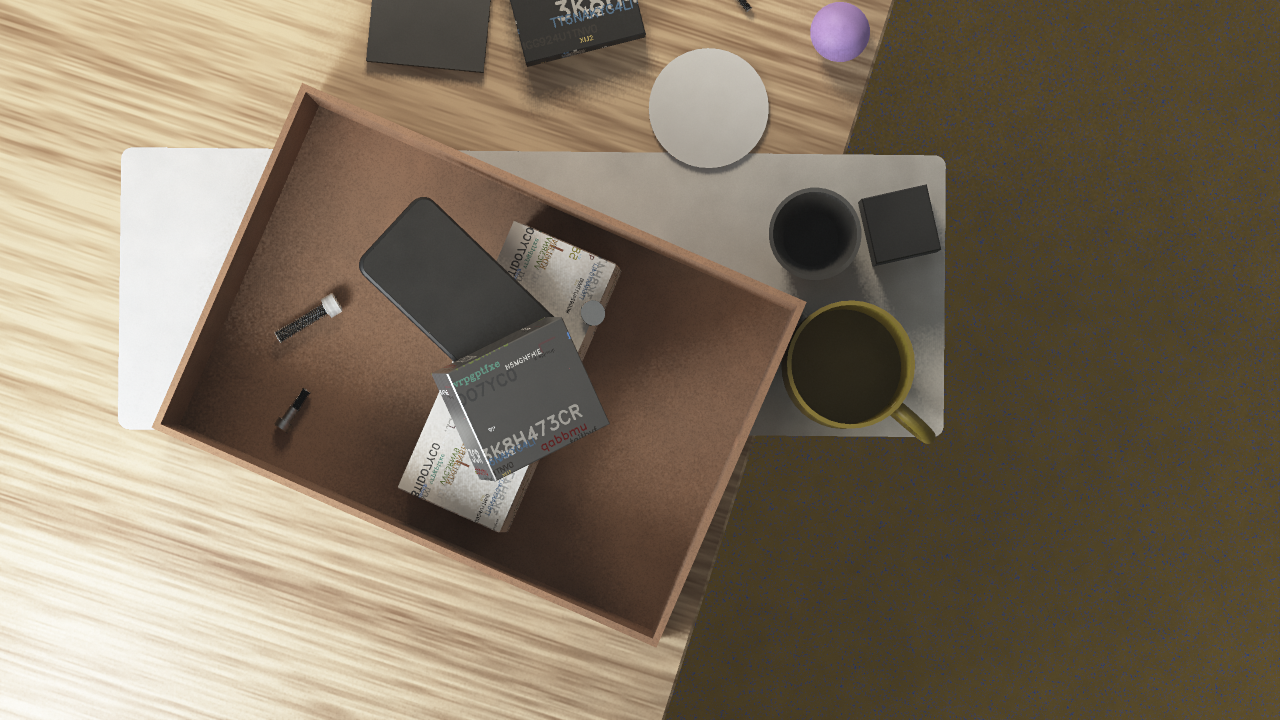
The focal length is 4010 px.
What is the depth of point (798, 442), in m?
3.573
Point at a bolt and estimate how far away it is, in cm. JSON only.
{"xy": [291, 412], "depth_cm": 287.5}
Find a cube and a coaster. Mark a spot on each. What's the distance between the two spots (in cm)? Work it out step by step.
Cube: pixel (899, 225), depth ≈ 284.4 cm
Coaster: pixel (708, 108), depth ≈ 288.9 cm
Gap across the image ≈ 16.0 cm
Depth gap = 288.9 - 284.4 = 4.5 cm
Straight-line distance = √(gap across the image² + depth gap²) = √(16.0² + 4.5²) = 16.6 cm
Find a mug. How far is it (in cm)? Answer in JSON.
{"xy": [852, 368], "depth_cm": 288.5}
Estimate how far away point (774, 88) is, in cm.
289.3
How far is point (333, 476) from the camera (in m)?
2.885
